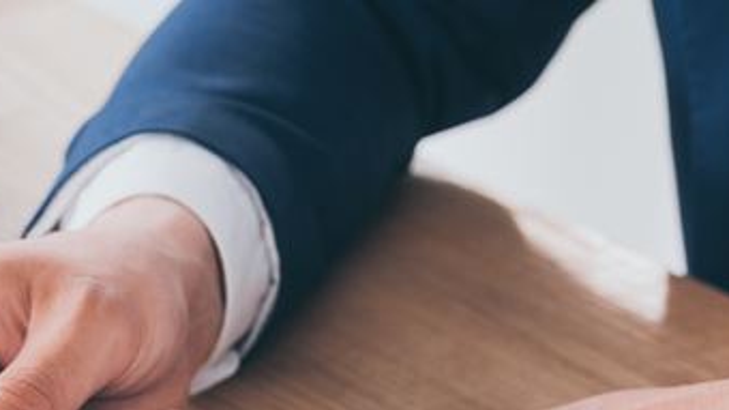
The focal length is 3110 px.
The real-world width of the white sleeve cuff near (206, 205) is close to 7.6 cm.
